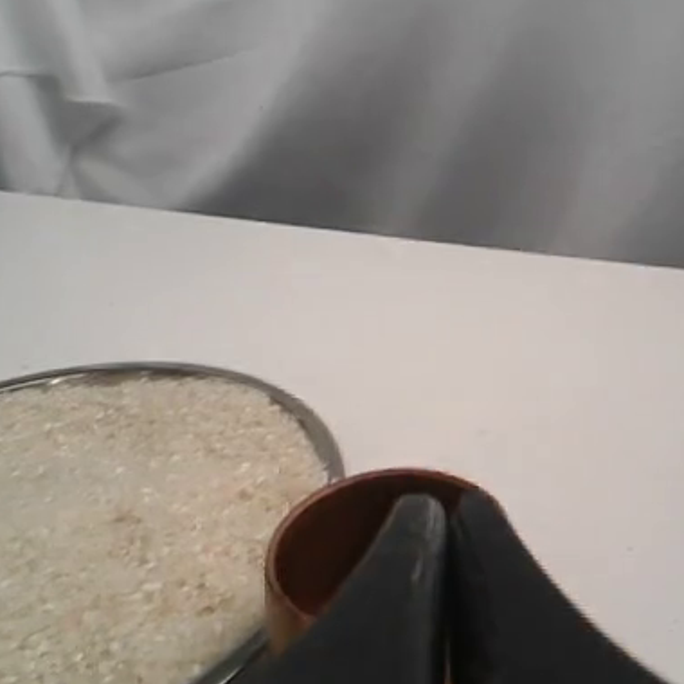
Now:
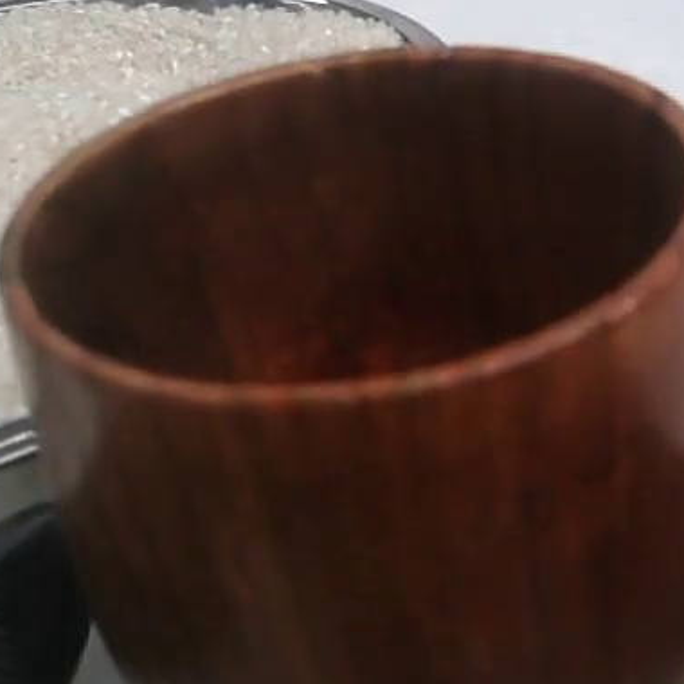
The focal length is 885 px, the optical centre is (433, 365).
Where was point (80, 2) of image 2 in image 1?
[5, 393]
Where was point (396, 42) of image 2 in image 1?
[261, 399]
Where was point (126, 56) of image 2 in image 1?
[58, 427]
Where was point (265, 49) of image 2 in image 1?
[169, 412]
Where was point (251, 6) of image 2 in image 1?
[139, 378]
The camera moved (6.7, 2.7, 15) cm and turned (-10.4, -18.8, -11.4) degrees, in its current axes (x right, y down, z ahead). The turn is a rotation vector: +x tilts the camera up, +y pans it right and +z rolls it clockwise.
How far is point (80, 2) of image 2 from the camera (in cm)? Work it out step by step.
Match in image 1: (5, 393)
Lens distortion: small
Corrected for the turn = (5, 393) rotated by (10.4, 18.8, 11.4) degrees = (337, 184)
Disparity in x = 337 - 80 = 257 px
Pixels from centre = 337 - 433 = -96 px
Depth = (focal length * move right - pixels from centre * move ahead) / disparity = (885 * 6.7 - (-96) * 15) / 257 = (5929.5 - (-1440)) / 257 = 7369.5 / 257 = 28.7 cm
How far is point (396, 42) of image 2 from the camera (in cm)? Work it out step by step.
Match in image 1: (261, 399)
Lens distortion: small
Corrected for the turn = (261, 399) rotated by (10.4, 18.8, 11.4) degrees = (566, 232)
Disparity in y = 232 - 42 = 190 px
Pixels from centre = 232 - 365 = -133 px
Depth = (focal length * move down - pixels from centre * move ahead) / disparity = (885 * 2.7 - (-133) * 15) / 190 = (2389.5 - (-1995)) / 190 = 4384.5 / 190 = 23.1 cm
